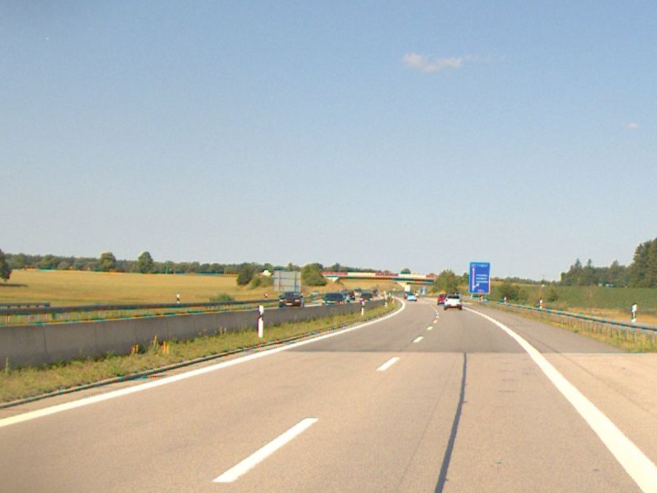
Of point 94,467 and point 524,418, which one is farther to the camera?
point 524,418

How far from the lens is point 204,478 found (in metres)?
12.4

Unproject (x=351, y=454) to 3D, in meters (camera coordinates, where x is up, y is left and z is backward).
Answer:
(-1.99, -0.24, -14.18)

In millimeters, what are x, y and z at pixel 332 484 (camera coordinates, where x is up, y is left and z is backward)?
(-1892, -37, -11755)

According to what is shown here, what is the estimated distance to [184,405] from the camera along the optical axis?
67.9ft

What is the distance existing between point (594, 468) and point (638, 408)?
7.09 metres

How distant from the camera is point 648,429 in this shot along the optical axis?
53.8ft

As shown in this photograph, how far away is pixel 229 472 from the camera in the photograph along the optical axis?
12540mm

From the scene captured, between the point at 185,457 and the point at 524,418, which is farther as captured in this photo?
the point at 524,418

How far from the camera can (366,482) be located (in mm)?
11814

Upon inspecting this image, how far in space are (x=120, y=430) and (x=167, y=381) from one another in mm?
9856

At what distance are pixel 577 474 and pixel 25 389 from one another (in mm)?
12027

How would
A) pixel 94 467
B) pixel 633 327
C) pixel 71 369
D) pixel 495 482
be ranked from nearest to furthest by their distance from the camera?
pixel 495 482, pixel 94 467, pixel 71 369, pixel 633 327

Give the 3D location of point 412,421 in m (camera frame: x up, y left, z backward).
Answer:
(-2.10, -1.05, -17.75)

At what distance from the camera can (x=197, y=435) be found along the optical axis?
16219 mm

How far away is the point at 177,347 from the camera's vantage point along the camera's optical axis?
3651cm

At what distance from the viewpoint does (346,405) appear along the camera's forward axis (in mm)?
20617

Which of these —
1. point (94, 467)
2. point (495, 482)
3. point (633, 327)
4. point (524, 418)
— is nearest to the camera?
point (495, 482)

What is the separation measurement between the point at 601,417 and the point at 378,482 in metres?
6.93

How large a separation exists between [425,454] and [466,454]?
0.42 meters

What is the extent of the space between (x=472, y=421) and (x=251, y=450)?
4.19 m

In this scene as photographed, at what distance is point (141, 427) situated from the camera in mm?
17256

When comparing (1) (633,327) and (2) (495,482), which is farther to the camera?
(1) (633,327)
